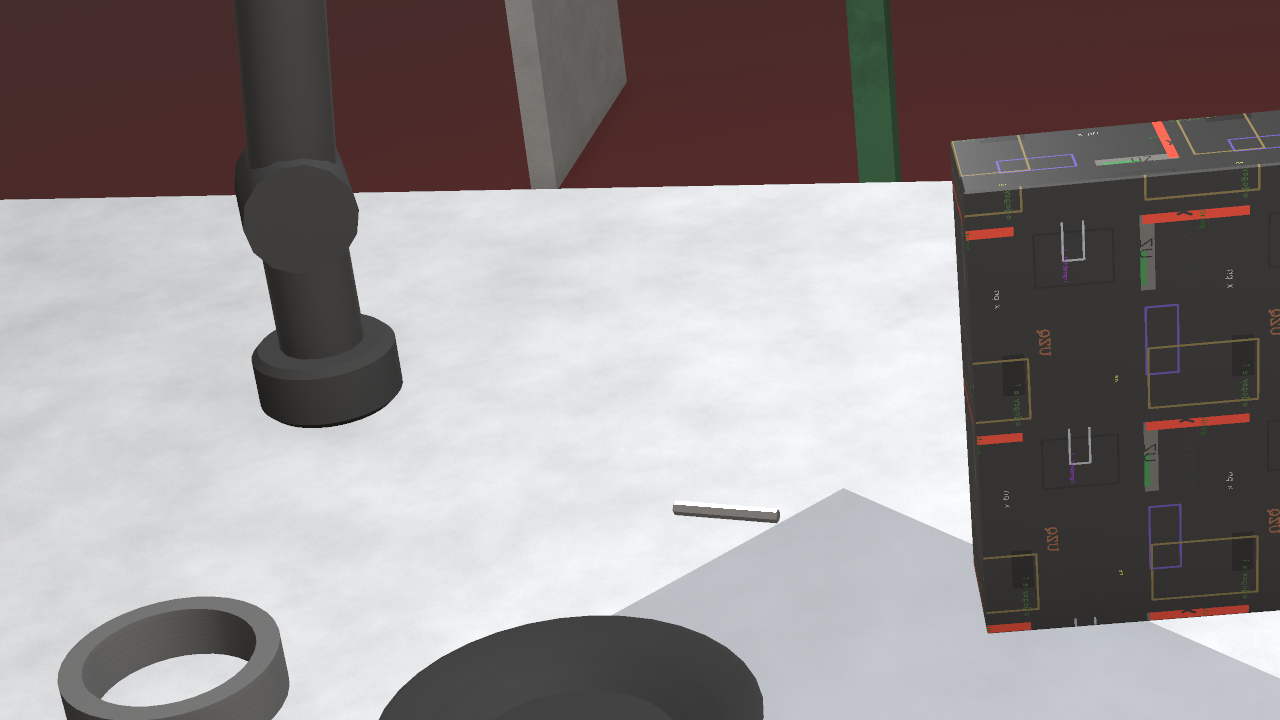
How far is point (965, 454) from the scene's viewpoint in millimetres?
1151

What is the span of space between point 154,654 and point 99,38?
380.1 centimetres

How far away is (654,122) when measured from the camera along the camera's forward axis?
3.890 metres

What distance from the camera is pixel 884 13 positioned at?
2622 mm

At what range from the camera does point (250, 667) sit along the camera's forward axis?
3.292 feet

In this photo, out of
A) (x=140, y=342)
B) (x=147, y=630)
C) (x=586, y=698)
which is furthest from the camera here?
(x=140, y=342)

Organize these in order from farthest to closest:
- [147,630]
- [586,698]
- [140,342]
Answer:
[140,342]
[147,630]
[586,698]

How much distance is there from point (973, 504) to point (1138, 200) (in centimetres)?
17.0

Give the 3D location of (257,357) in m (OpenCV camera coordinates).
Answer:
(-0.206, -0.001, 1.263)

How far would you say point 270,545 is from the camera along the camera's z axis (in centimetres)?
114.6

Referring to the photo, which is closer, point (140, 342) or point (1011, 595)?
point (1011, 595)

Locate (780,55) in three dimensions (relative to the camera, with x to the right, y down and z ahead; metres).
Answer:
(0.247, -0.536, 4.125)

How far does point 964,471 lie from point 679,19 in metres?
3.311

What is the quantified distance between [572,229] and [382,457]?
0.296 m

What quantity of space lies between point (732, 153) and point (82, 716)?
9.195 ft

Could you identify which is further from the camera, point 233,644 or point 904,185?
point 904,185

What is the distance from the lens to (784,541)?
1090 millimetres

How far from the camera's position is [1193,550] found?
981 millimetres

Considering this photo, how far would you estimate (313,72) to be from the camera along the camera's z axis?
1.190 m

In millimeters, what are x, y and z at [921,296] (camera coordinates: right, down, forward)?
(158, -36, 1320)

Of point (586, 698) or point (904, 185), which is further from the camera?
point (904, 185)

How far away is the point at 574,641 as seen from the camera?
3.299 feet

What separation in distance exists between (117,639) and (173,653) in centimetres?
2.9
